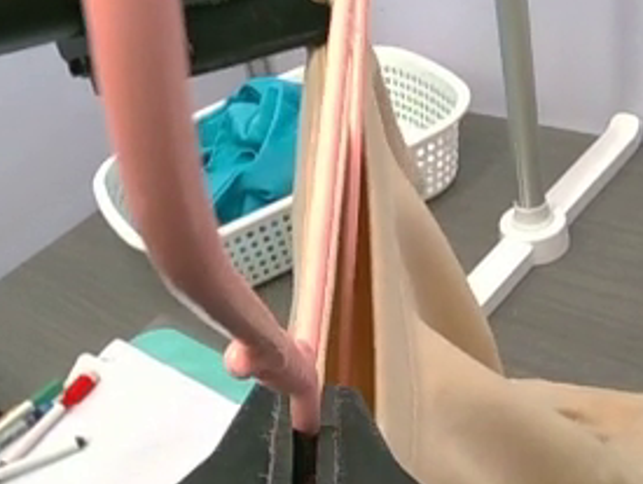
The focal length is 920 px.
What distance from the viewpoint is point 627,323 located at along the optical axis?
0.69 m

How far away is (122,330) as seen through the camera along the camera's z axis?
33.11 inches

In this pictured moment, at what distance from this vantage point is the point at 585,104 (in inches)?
35.91

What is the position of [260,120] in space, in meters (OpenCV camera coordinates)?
(-0.055, -0.110, 0.843)

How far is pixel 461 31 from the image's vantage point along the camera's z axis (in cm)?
96.4

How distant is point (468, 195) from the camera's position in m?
0.88

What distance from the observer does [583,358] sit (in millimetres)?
672

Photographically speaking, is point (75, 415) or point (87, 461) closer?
point (87, 461)

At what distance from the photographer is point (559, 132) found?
3.078 ft

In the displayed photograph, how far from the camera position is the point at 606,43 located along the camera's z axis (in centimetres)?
85.9

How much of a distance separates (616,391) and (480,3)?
0.45 meters

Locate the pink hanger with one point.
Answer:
[127, 83]

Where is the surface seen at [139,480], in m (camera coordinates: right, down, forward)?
(-0.136, 0.178, 0.676)

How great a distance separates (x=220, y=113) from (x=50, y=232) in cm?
25.9

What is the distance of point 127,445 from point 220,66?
0.45 metres

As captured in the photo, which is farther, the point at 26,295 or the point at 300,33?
the point at 26,295

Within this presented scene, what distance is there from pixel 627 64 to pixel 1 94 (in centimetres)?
62.2
